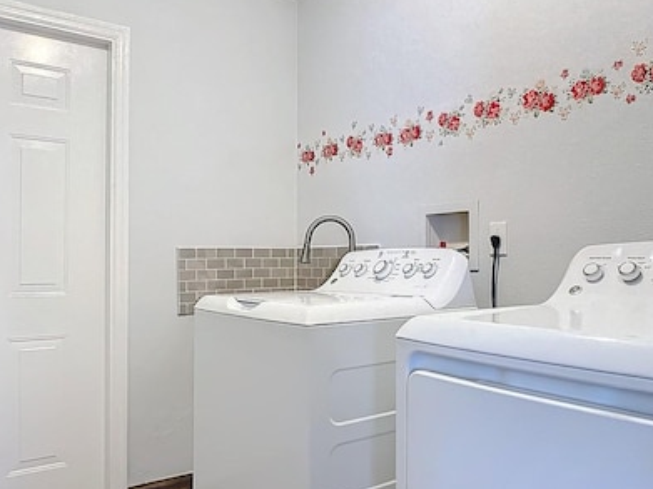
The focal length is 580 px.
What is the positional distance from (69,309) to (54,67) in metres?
0.92

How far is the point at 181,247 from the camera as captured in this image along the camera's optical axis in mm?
2442

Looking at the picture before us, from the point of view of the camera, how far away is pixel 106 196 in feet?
7.57

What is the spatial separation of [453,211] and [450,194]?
6 centimetres

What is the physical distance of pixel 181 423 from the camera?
242cm

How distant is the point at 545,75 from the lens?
1739 mm

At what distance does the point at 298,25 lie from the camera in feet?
9.25

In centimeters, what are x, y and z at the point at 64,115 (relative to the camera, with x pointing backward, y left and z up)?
(-224, 100, 49)

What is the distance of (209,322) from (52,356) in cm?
88

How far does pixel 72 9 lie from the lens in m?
2.23

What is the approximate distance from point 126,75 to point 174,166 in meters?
0.39

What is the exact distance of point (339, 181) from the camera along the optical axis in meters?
2.52

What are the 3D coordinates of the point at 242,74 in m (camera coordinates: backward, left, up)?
(-2.65, 0.38, 0.77)

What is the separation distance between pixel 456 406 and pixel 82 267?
5.70 ft

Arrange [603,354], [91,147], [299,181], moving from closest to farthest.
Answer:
1. [603,354]
2. [91,147]
3. [299,181]

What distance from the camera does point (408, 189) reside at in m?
2.18

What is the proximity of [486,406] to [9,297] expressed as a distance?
1833 mm

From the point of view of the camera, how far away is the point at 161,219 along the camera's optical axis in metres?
2.40

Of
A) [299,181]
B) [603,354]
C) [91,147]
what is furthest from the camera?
[299,181]

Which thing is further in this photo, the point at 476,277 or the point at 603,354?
the point at 476,277

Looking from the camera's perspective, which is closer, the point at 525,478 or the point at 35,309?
the point at 525,478

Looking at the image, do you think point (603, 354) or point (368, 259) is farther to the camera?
point (368, 259)

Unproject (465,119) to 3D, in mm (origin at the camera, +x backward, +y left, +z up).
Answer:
(-1969, -469, 421)
